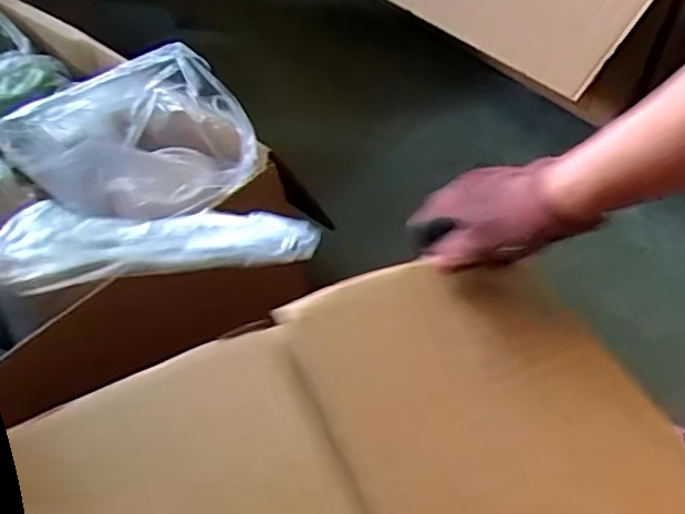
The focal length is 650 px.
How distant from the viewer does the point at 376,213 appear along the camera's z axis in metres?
1.075

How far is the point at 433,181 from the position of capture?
3.589 ft

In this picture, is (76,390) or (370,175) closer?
(76,390)

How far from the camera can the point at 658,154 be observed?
364 mm

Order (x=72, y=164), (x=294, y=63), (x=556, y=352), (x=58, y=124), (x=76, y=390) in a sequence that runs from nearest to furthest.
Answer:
(x=556, y=352) → (x=72, y=164) → (x=58, y=124) → (x=76, y=390) → (x=294, y=63)

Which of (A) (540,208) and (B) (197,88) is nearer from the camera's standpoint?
(A) (540,208)

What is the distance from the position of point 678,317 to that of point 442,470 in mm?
538

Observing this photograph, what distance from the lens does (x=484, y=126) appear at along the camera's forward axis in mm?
1103

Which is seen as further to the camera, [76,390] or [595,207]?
[76,390]

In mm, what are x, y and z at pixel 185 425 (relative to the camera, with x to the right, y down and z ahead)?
(-101, 108, 414)

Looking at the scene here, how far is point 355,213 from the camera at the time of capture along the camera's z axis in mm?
1064

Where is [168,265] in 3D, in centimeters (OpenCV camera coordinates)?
(-14.1, 0.7, 52.4)

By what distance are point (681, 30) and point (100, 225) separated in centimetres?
81.7

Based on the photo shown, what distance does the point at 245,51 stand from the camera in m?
1.230

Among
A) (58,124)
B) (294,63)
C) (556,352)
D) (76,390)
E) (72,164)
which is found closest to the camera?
(556,352)

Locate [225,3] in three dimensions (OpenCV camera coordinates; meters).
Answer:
(-0.249, -0.537, 1.379)

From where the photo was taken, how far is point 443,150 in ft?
3.570

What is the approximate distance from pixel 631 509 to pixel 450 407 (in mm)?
123

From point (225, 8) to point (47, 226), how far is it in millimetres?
1005

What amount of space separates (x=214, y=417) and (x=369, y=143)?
0.729 metres

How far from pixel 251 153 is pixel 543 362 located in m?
0.317

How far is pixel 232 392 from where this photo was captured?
43.3 cm

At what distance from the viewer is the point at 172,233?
52.4 cm
